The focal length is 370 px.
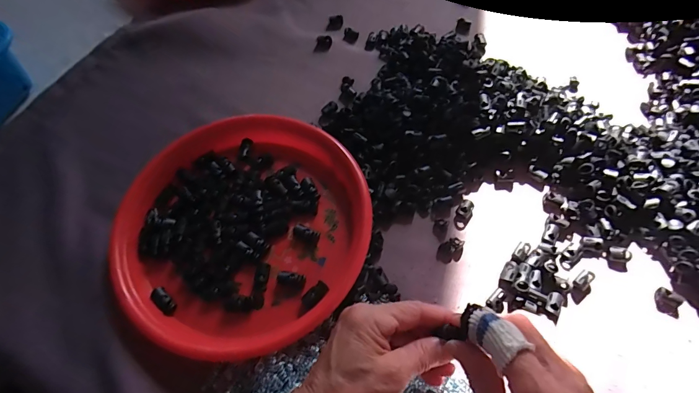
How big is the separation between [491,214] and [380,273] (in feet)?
0.447

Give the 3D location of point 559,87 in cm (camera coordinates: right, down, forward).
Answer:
(25.8, -13.5, 45.5)

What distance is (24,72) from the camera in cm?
48.7

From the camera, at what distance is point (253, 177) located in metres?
0.415

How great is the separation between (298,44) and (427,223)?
1.046 ft

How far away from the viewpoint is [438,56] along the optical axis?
18.34 inches

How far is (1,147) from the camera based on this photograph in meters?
0.456

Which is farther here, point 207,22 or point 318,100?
point 207,22

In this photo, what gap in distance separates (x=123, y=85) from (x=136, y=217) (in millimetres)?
202

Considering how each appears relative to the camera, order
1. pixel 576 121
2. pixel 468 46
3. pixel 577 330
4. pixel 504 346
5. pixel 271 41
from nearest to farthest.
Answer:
pixel 504 346 < pixel 577 330 < pixel 576 121 < pixel 468 46 < pixel 271 41

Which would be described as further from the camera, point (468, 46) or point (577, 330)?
point (468, 46)

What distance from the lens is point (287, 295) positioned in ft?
1.188

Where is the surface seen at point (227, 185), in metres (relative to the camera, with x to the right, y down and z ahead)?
(-0.135, -0.012, 0.410)

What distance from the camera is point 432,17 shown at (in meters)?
0.527

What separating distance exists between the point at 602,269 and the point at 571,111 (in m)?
0.176

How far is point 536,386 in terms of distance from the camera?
19.4 cm

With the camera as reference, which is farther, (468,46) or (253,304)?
(468,46)

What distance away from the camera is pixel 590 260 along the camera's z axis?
1.199 feet

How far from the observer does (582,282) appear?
0.351 meters

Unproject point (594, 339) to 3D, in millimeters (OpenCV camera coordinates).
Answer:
(220, 128, 332)

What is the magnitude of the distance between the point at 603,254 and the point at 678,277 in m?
0.064

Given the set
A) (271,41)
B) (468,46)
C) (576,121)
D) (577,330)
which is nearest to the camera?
(577,330)

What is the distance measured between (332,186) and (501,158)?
0.617ft
